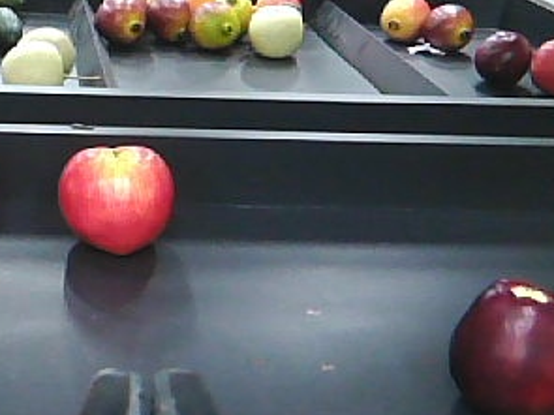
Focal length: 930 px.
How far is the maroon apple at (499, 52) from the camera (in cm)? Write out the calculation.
Physical size ~ 7.0 cm
Endpoints: (486, 39), (522, 75)
Size in pixels = sqrt((522 - 486)**2 + (75 - 39)**2) = 51 px
Distance from the camera = focal length * physical size / size in pixels = 930 * 7.0 / 51 = 127.6 cm
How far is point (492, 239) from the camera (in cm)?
86.0
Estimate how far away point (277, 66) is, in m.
1.40
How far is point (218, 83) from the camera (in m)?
1.29
